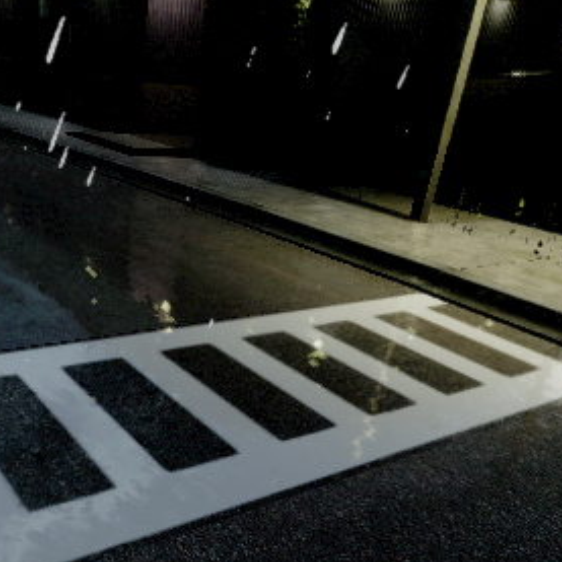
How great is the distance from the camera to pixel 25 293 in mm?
7336

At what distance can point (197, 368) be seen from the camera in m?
6.15

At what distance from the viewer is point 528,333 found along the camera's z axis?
876 cm

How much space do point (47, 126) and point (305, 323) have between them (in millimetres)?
17590

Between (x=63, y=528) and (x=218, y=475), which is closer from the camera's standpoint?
(x=63, y=528)

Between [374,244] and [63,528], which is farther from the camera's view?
[374,244]

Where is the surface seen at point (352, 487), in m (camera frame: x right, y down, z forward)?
(0.50, 1.49, 4.64)

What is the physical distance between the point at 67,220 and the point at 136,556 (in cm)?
851

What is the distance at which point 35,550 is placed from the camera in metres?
3.37

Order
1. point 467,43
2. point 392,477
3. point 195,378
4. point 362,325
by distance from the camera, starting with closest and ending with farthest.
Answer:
1. point 392,477
2. point 195,378
3. point 362,325
4. point 467,43

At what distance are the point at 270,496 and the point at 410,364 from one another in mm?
3179

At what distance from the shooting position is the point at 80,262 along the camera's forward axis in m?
8.81

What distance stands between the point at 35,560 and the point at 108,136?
1747cm

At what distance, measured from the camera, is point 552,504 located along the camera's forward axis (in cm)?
494

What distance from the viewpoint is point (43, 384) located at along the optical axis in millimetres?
5300

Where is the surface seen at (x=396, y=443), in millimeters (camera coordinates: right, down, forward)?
(920, 1346, 5405)

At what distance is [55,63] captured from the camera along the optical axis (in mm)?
25308

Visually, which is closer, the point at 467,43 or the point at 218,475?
the point at 218,475

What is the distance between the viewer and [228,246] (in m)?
10.9

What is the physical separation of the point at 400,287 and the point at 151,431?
5.86 metres

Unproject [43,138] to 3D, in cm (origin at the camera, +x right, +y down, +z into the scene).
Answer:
(-695, -409, 1880)

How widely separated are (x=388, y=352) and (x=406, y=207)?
27.3 ft

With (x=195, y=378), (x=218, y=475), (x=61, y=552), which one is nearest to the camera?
(x=61, y=552)
